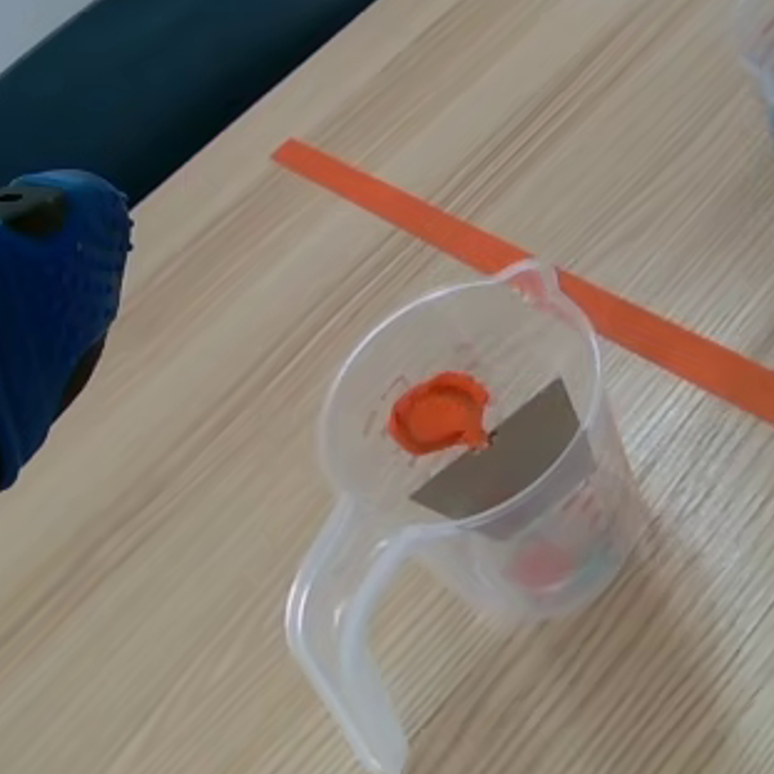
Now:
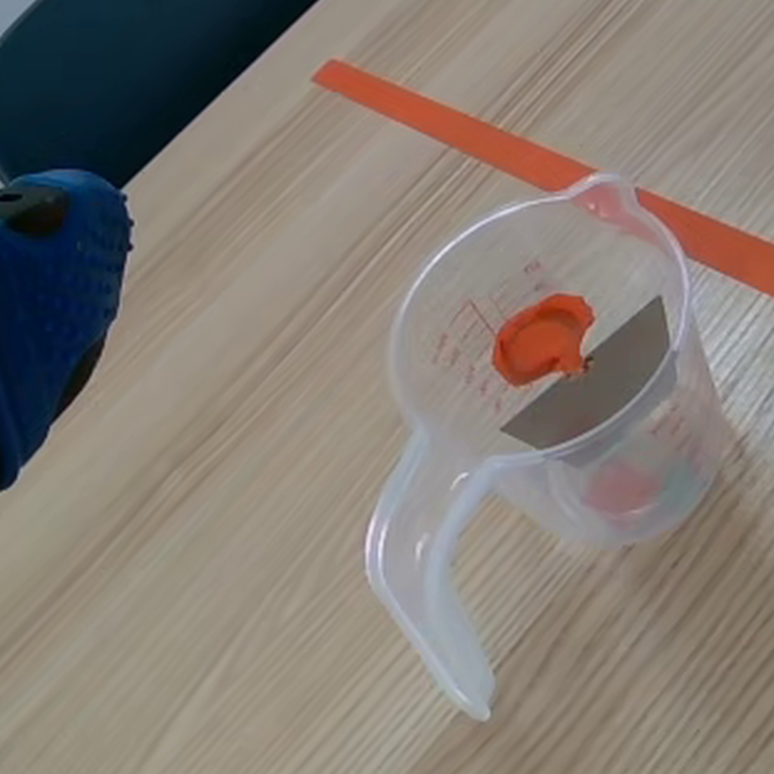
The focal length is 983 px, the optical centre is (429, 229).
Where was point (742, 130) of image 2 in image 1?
[671, 224]
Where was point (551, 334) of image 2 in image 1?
[447, 408]
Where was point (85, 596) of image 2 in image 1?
[14, 658]
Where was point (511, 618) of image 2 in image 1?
[429, 688]
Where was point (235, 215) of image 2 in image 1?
[188, 285]
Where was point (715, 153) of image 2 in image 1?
[645, 244]
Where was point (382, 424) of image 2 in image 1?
[316, 494]
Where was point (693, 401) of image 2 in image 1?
[608, 481]
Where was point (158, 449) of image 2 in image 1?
[96, 513]
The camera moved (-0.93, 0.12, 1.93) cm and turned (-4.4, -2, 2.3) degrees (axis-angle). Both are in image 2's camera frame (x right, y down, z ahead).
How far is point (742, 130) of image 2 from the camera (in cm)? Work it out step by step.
In image 1: (671, 224)
Lens distortion: small
With the camera's turn undone = (671, 224) rotated by (4.4, 2, -2.3) degrees = (707, 137)
Parallax in x = 707 - 742 = -35 px
Pixels from centre = 707 - 429 = 278 px
Depth = (focal length * move right - pixels from centre * move ahead) / parallax = (983 * (-0.93) - 278 * 1.93) / (-35) = (-914.19 - 536.54) / (-35) = -1450.73 / (-35) = 41.4 cm
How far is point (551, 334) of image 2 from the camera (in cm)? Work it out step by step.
In image 1: (447, 408)
Lens distortion: small
With the camera's turn undone = (447, 408) rotated by (4.4, 2, -2.3) degrees = (487, 330)
Parallax in x = 487 - 551 = -64 px
Pixels from centre = 487 - 429 = 58 px
Depth = (focal length * move right - pixels from centre * move ahead) / parallax = (983 * (-0.93) - 58 * 1.93) / (-64) = (-914.19 - 111.94) / (-64) = -1026.13 / (-64) = 16.0 cm
